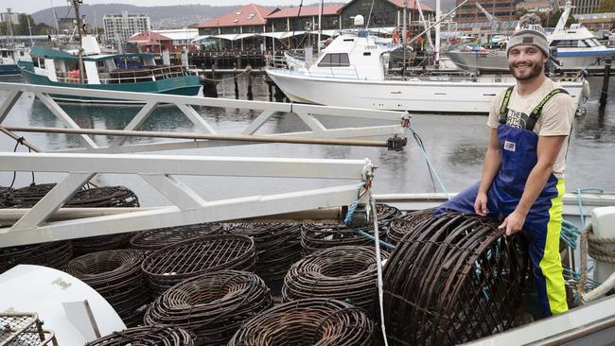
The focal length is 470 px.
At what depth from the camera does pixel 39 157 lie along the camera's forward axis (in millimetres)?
2713

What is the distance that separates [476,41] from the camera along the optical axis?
5697 centimetres

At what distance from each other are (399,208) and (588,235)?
3080 mm

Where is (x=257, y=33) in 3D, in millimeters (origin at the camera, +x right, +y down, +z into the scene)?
(-6431, -18068, 61281)

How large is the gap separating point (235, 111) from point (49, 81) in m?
12.3

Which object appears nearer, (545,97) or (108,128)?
(545,97)

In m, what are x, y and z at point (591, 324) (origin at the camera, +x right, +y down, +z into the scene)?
(1.48, 0.79, 2.46)

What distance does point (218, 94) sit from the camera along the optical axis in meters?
32.8

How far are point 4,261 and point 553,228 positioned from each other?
4.39m

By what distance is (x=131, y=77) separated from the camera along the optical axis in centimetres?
2822

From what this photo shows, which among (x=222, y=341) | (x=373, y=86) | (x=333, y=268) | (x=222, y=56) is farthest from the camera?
(x=222, y=56)

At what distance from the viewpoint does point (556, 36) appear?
34281 millimetres

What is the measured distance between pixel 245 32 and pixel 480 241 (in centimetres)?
6500

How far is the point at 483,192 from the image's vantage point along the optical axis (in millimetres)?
2930

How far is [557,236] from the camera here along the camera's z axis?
2.71m

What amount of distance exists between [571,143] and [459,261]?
15.3 m

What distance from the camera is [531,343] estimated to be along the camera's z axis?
7.75 ft

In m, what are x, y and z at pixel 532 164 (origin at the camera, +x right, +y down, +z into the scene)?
(1.27, -0.05, 2.67)

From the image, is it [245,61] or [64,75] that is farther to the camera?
[245,61]

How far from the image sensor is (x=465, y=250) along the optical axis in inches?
99.0

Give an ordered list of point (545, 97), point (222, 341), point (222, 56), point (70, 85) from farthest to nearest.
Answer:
point (222, 56) > point (70, 85) > point (222, 341) > point (545, 97)

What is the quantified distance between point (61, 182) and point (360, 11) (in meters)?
60.7

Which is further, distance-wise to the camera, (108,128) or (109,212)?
(108,128)
